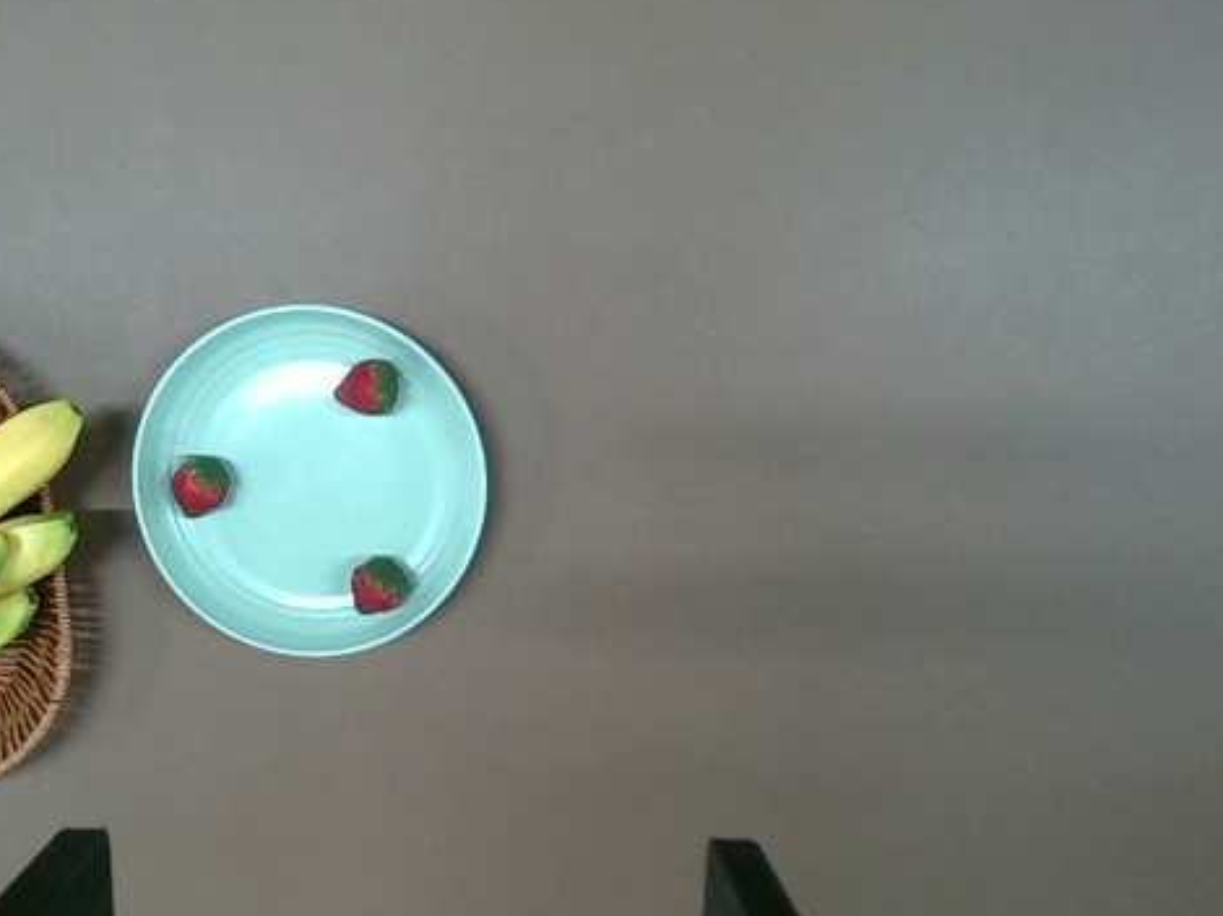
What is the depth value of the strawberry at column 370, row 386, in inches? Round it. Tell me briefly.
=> 21 inches.
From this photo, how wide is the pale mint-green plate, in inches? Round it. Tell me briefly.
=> Best guess: 8 inches.
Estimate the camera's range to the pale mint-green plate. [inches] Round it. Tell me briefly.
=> 23 inches, roughly.
